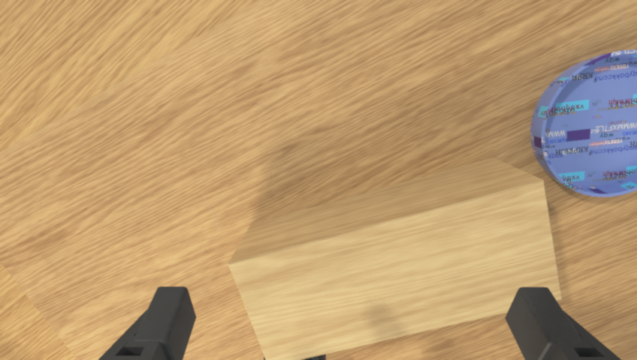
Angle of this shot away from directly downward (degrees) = 15
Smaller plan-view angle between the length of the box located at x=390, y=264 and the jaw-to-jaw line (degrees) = 17
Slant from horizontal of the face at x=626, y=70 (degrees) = 0
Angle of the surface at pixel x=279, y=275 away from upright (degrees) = 90
